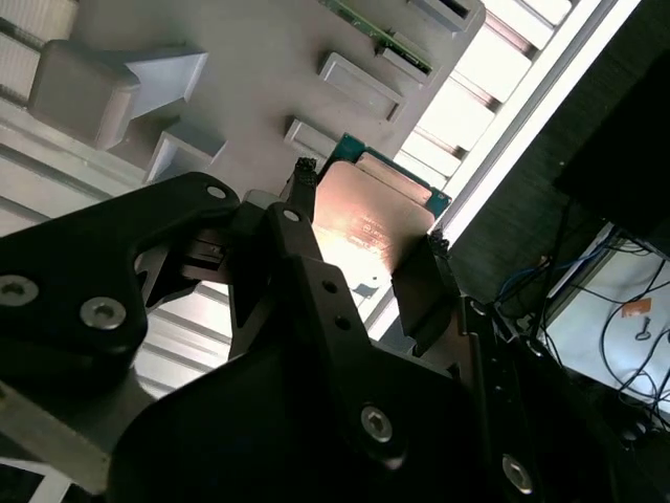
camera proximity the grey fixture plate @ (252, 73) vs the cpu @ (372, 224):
The cpu
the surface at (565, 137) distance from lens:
114.8 cm
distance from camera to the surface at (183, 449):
5.4 cm
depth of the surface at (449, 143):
30.5 cm
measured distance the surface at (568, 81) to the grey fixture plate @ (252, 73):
21.8 cm
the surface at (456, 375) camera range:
9.3 cm
